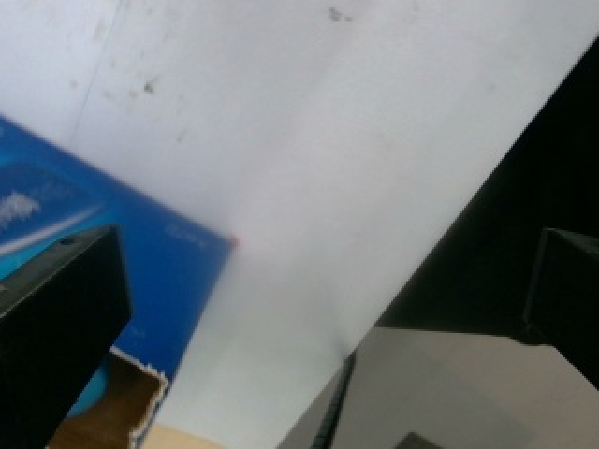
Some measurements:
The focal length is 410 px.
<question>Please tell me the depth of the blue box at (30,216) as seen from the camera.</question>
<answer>23.0 cm</answer>
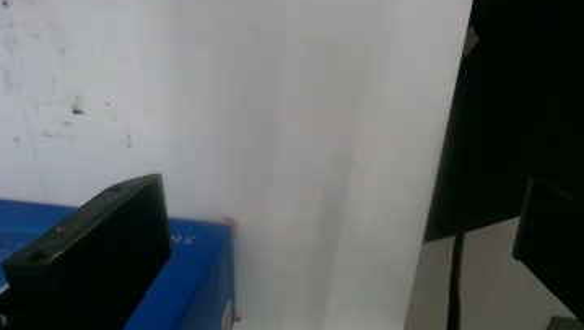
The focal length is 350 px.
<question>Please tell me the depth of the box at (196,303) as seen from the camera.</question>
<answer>20.3 cm</answer>
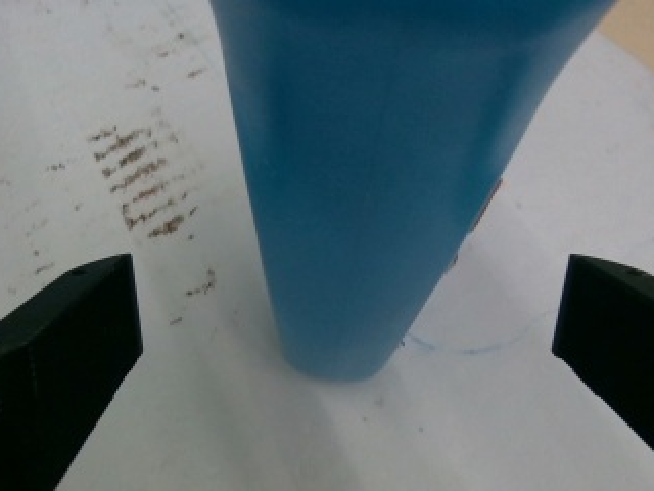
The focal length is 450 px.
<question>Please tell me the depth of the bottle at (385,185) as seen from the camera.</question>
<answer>5.3 cm</answer>
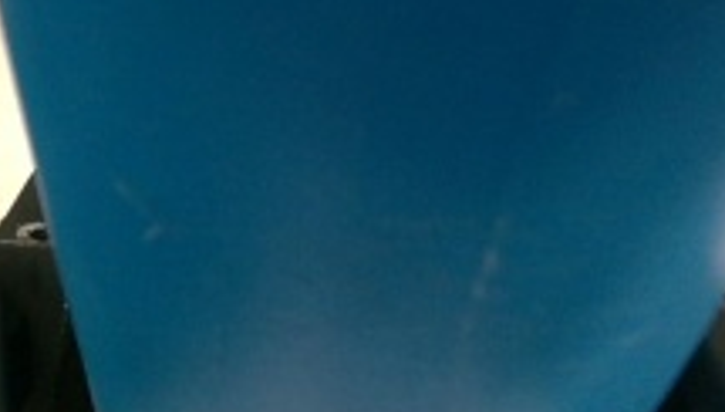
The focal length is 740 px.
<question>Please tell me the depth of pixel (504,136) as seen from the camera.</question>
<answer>4.4 cm</answer>
